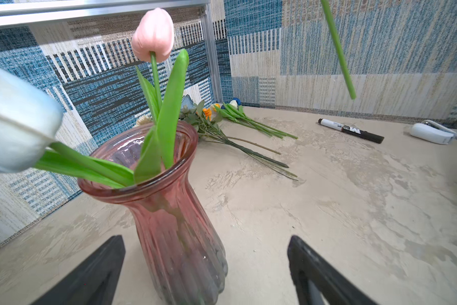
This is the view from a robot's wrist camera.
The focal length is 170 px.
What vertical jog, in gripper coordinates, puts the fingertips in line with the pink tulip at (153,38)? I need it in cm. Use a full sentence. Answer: For the arm to point straight at the pink tulip at (153,38), its up/down shift in the gripper's own frame is 10 cm up.
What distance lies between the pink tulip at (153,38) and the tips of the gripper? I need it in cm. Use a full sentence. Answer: Measured at the fingertips, my distance to the pink tulip at (153,38) is 15 cm.
